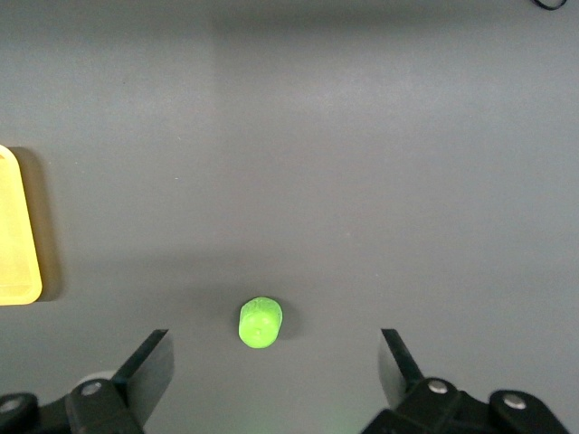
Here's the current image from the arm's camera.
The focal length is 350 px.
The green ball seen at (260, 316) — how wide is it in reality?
To fit around the green ball seen at (260, 316), the fingers should spread 6.5 centimetres.
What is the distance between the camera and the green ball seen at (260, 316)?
The camera is separated from the green ball seen at (260, 316) by 55.0 centimetres.
